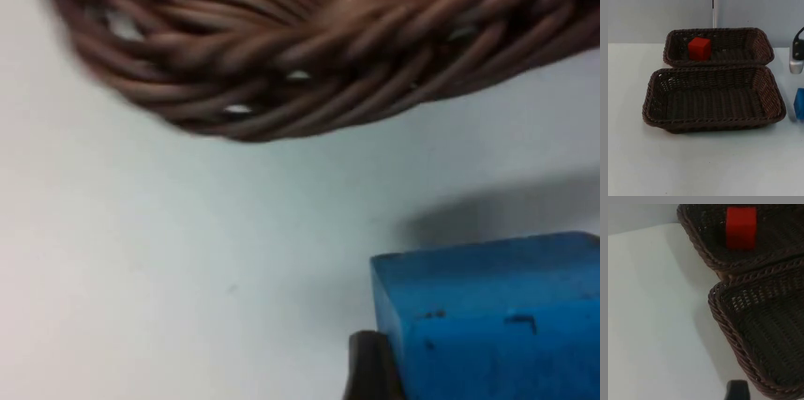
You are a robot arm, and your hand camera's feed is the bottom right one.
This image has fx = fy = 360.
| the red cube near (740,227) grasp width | 50mm |
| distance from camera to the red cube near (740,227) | 585mm |
